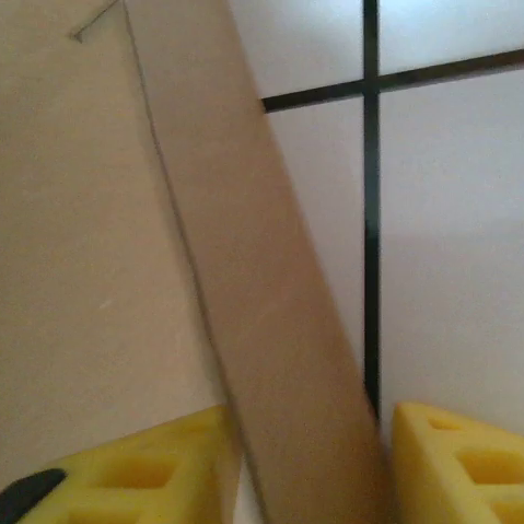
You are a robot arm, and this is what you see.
Judging by the wrist camera, the tool tip reaches alignment with the cardboard strip seen at <291, 376> by moving up.
